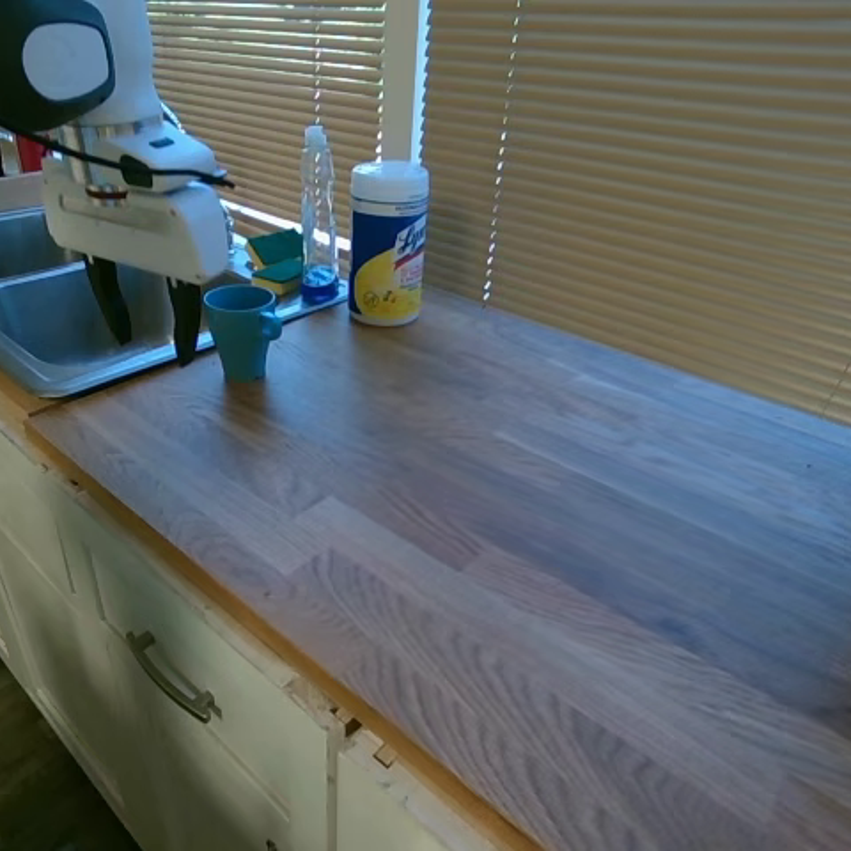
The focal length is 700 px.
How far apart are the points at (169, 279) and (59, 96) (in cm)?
17.9
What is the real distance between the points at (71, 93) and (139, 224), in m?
0.135
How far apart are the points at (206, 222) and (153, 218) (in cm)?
5.1
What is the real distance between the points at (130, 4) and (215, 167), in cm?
12.4
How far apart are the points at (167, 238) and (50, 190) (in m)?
0.143
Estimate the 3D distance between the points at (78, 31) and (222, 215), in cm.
16.3
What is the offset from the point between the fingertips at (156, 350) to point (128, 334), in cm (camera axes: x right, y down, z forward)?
-3.3, -1.8, 1.7
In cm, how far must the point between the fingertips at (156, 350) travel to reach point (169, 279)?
10.1
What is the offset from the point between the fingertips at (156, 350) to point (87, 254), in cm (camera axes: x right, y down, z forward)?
-5.7, -8.7, -3.2
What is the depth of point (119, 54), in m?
0.513
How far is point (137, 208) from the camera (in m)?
0.581
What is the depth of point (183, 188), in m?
0.547
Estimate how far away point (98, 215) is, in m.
0.618
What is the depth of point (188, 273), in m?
0.585
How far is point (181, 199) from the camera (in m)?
0.548
